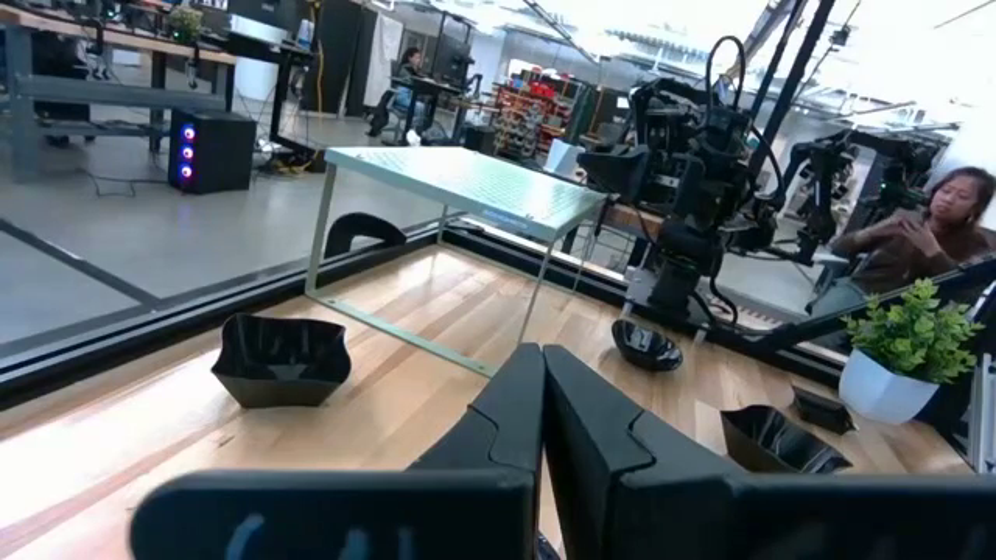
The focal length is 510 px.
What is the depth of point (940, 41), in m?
3.374
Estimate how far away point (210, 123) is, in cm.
317.4
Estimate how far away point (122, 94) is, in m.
3.085
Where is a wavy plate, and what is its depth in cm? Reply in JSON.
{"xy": [280, 361], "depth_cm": 39.7}
